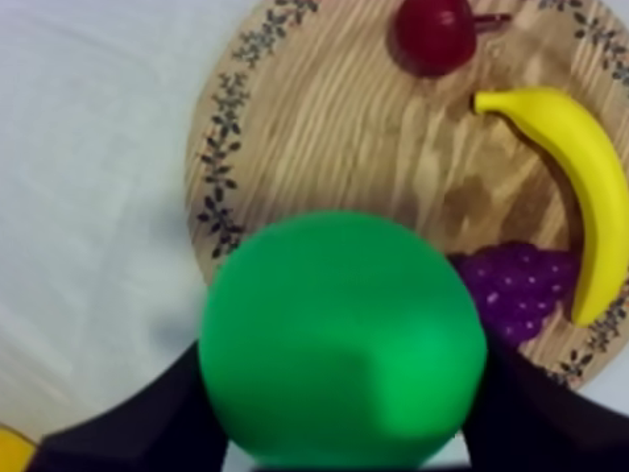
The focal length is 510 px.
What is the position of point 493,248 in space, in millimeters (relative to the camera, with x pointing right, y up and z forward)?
(111, -8, 303)

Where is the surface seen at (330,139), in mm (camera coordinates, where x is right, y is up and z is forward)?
(10, 61, 317)

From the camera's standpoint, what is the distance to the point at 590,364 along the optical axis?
306 mm

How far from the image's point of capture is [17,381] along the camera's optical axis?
1.266 ft

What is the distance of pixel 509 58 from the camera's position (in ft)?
0.96

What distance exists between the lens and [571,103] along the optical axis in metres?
0.27

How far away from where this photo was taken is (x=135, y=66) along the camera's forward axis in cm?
33.1

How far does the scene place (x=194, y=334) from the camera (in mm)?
352

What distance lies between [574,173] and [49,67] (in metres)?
0.38

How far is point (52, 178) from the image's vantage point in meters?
0.35

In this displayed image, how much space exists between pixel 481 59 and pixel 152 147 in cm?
22.6

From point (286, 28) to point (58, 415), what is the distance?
362mm

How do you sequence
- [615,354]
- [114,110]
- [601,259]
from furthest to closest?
[114,110]
[615,354]
[601,259]

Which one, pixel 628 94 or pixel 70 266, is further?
pixel 70 266

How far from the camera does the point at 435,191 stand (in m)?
0.31

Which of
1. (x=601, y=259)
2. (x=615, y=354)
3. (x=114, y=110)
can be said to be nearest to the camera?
(x=601, y=259)

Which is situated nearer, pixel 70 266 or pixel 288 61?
pixel 288 61

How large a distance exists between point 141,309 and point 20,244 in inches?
4.82

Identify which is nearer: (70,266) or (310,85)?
(310,85)

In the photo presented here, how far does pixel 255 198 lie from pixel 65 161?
156mm

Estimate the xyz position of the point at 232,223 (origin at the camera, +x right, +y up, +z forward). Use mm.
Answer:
(-52, 8, 326)

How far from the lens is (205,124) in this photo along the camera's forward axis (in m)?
0.32

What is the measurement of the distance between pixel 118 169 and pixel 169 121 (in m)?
0.05
